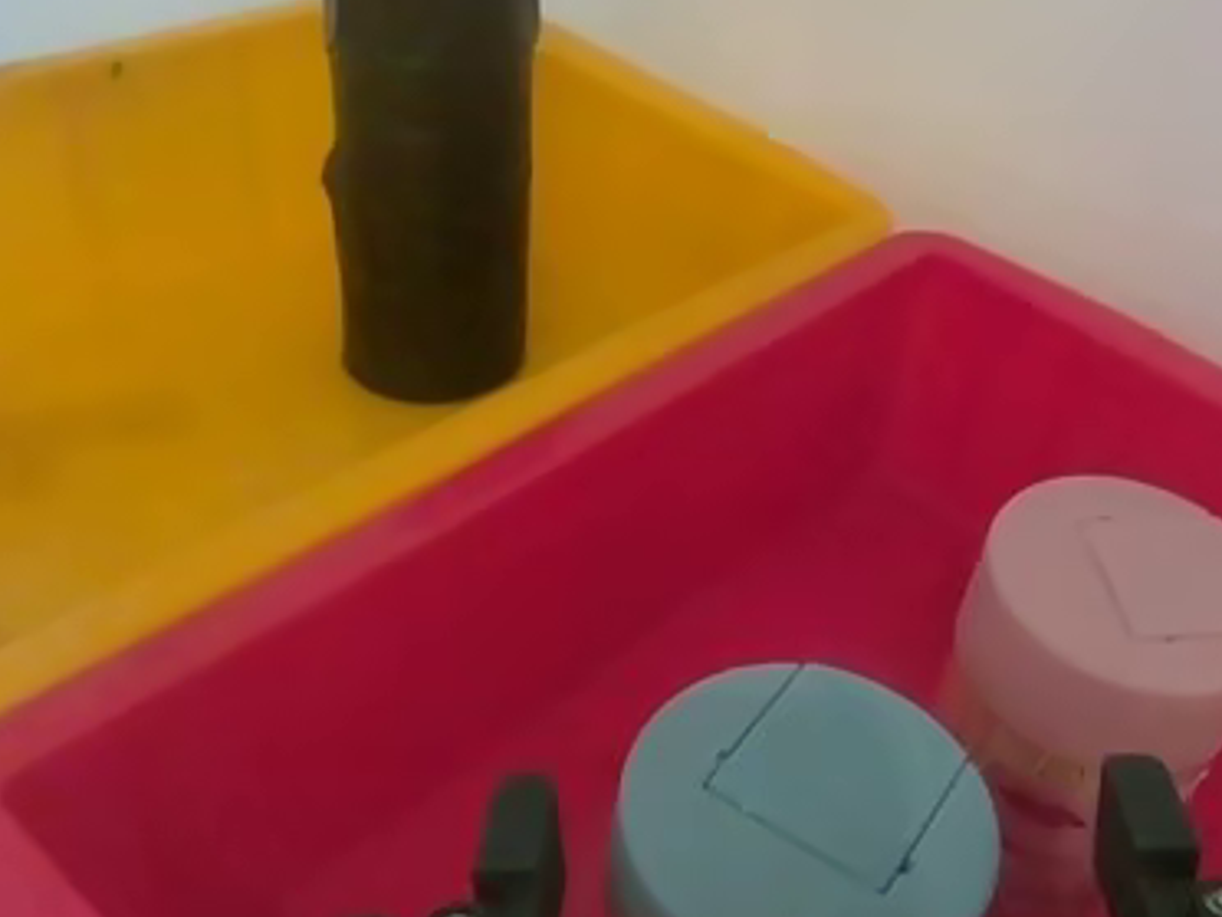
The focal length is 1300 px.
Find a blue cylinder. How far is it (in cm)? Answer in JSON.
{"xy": [803, 829], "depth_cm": 16.4}
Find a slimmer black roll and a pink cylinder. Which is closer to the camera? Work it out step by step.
Slimmer black roll: at (435, 50), depth: about 27.5 cm
Pink cylinder: at (1115, 629), depth: about 20.3 cm
Compare the depths: 20.3 < 27.5
Answer: pink cylinder
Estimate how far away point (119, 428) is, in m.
0.316
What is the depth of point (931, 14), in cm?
36.9
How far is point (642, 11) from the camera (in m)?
0.431
